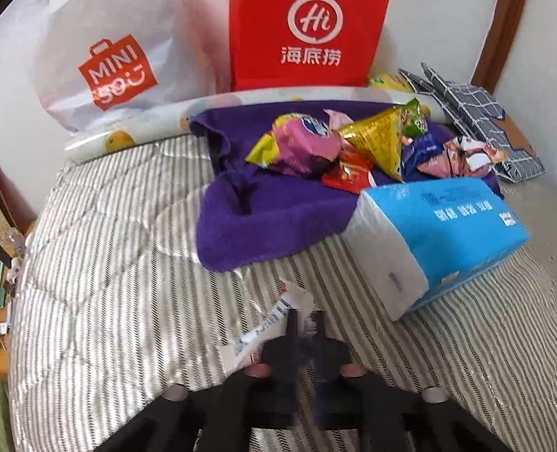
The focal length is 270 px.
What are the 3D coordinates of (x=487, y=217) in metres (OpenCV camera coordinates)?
(0.168, -0.011, 0.168)

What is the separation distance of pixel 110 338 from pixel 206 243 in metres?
0.10

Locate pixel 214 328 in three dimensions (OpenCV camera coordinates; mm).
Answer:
(-44, 68, 168)

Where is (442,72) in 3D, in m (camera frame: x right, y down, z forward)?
(0.413, -0.422, 0.520)

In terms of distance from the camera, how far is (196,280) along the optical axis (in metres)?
0.19

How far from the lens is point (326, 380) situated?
0.07 metres

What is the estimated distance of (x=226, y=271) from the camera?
199 mm

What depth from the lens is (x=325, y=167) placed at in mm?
251

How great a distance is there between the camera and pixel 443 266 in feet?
0.45

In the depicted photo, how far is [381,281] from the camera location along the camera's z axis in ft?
0.59

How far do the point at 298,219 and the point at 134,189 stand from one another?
7.52 inches

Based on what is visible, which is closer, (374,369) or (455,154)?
(374,369)

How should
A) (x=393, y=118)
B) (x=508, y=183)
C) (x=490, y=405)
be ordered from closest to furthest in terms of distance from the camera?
(x=490, y=405)
(x=393, y=118)
(x=508, y=183)

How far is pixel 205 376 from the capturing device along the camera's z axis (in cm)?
14.5

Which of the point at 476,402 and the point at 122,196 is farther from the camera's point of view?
the point at 122,196

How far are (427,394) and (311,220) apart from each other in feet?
0.49

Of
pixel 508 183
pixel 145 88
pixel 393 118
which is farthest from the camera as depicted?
pixel 508 183

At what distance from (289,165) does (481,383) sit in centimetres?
25.4

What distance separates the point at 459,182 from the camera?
0.20 meters

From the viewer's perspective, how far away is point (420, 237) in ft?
0.50

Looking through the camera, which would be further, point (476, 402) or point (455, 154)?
point (455, 154)

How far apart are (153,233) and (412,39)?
2.093 feet

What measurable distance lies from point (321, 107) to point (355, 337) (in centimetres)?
30.7
